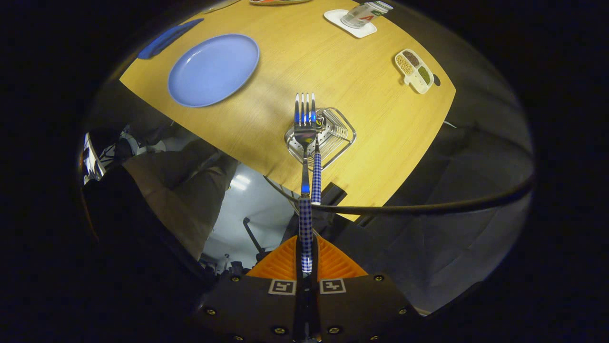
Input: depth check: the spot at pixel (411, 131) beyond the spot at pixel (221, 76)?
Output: yes
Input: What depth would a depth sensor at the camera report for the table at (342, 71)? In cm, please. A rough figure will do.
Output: approx. 26 centimeters
